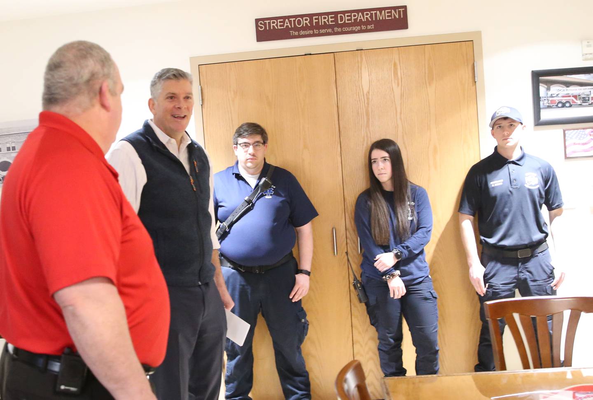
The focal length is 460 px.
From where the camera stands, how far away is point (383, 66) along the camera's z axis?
10.1ft

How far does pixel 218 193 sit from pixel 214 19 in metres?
1.20

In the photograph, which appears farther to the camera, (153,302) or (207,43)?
(207,43)

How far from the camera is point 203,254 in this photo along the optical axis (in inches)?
77.2

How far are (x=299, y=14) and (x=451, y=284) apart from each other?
6.80ft

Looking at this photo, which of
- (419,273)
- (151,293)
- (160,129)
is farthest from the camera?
(419,273)

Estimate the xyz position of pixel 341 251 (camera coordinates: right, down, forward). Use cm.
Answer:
(31, 35, 313)

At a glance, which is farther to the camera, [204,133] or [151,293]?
[204,133]

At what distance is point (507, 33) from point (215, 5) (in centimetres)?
194

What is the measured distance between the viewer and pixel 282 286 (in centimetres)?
285

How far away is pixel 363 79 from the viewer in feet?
10.1

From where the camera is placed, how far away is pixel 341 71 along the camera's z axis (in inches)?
121

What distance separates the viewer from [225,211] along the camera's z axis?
2836mm

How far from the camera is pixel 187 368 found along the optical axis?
1.92 m

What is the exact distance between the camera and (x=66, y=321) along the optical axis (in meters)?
1.00

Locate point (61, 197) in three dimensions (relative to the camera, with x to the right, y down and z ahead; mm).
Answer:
(-505, -6, 988)

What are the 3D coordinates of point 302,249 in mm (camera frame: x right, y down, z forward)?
(36, 316, 2977)

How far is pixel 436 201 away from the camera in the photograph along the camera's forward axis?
10.1 feet

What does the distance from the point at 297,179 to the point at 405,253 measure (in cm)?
87

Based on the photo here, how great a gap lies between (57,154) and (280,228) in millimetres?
1861

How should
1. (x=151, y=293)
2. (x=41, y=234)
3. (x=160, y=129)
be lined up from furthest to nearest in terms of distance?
(x=160, y=129)
(x=151, y=293)
(x=41, y=234)

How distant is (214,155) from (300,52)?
90 cm

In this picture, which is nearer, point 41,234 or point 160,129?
point 41,234
